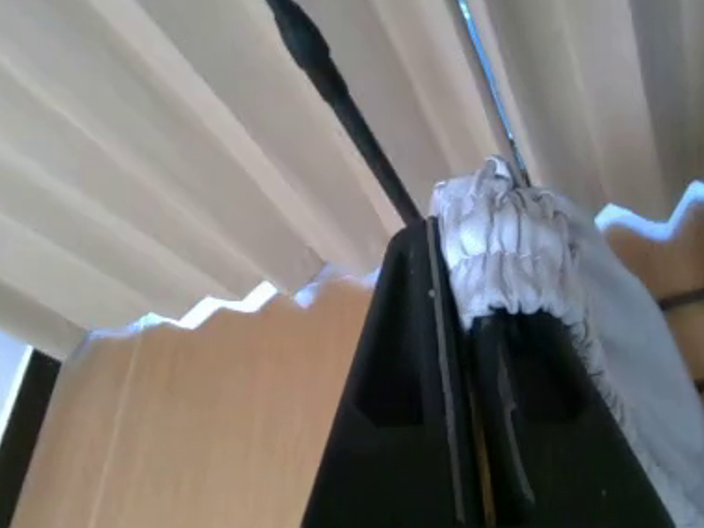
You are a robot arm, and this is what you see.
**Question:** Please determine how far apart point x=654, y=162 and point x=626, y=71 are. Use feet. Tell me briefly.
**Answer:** Close to 0.8 feet.

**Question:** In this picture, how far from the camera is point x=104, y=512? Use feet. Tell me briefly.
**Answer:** Around 4.9 feet.

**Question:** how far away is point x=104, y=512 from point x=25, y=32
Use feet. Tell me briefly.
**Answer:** Looks like 3.8 feet.

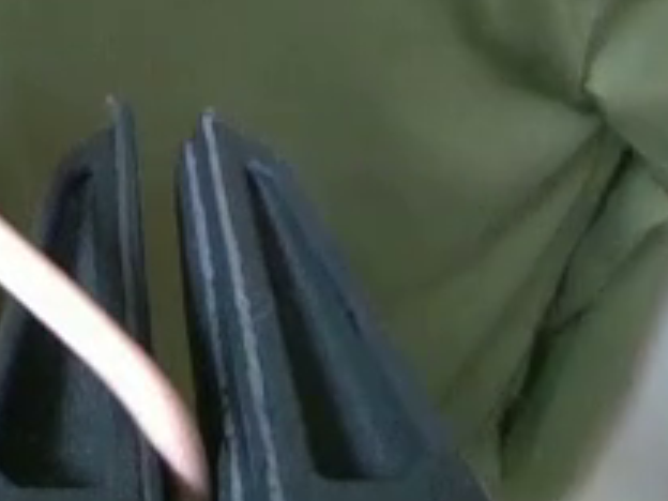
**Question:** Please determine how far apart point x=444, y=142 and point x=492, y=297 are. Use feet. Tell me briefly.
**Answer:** Close to 0.4 feet.

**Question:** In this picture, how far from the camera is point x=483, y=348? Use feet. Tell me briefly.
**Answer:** Around 1.9 feet.

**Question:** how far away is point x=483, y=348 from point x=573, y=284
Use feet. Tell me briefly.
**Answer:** Looks like 0.2 feet.

